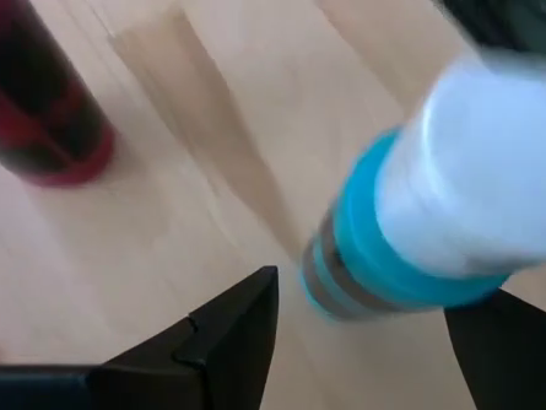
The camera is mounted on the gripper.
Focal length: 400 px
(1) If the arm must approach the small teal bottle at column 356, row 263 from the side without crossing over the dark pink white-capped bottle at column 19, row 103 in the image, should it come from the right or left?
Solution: Right
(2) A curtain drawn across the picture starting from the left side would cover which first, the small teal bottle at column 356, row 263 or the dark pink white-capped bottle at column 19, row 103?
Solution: The dark pink white-capped bottle
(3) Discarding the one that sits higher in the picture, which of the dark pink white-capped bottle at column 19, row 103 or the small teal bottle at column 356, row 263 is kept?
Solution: The small teal bottle
